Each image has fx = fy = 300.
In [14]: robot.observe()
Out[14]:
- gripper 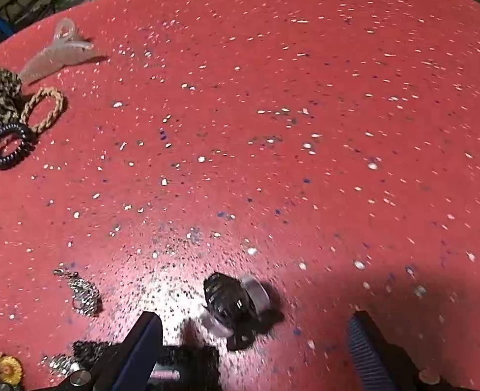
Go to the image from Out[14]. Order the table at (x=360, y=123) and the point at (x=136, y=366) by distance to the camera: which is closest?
the point at (x=136, y=366)
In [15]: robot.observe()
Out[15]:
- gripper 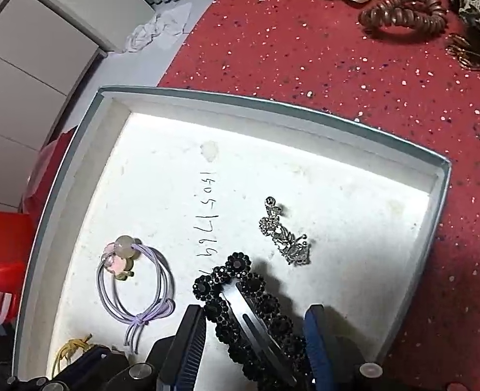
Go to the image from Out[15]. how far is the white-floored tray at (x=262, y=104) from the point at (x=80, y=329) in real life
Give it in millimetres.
187 millimetres
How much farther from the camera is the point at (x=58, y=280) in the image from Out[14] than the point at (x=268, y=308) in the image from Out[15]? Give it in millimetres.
33 millimetres
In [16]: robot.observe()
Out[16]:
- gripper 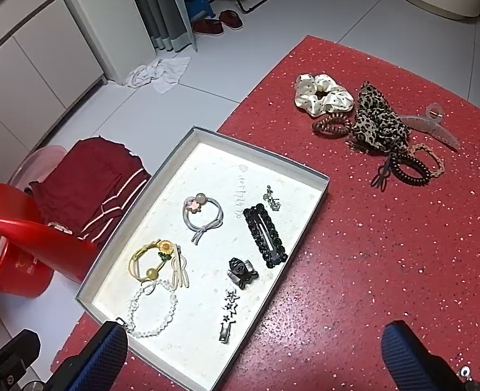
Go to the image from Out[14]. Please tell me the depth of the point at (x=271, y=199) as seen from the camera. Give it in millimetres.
152 millimetres
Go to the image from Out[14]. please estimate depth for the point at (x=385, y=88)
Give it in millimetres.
174 millimetres
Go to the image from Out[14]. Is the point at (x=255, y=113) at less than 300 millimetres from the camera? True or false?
true
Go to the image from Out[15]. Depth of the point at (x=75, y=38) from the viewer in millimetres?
1118 millimetres
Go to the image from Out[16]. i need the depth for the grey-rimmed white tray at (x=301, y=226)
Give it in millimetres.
364 millimetres
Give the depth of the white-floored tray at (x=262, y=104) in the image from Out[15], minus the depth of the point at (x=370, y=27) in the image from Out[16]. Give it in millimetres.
-1384 millimetres
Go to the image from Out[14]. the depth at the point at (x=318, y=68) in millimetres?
187 millimetres
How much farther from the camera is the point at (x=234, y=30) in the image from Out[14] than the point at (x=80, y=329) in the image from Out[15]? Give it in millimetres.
41 millimetres
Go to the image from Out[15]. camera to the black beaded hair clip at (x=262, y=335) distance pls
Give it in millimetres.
113 millimetres
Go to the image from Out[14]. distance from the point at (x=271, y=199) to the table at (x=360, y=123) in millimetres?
72 millimetres
